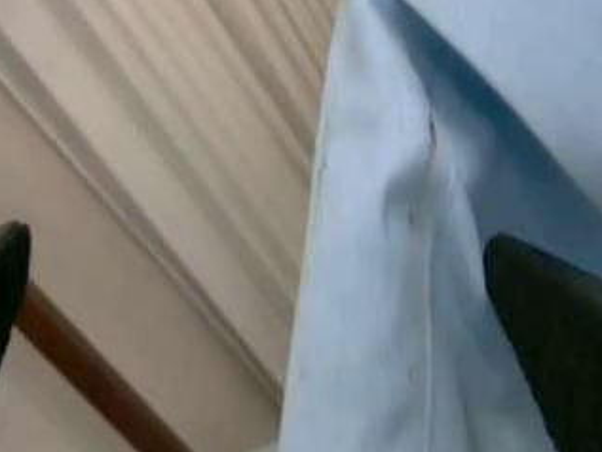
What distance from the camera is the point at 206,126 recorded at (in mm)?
1101

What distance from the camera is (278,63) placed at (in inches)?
42.78

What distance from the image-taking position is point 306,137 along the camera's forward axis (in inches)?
44.90

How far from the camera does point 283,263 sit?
1.218m

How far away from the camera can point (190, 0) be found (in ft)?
3.377

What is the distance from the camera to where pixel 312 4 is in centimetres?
106.5

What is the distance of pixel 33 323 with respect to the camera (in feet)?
2.337

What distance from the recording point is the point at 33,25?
39.28 inches

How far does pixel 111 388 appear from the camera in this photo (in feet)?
2.480
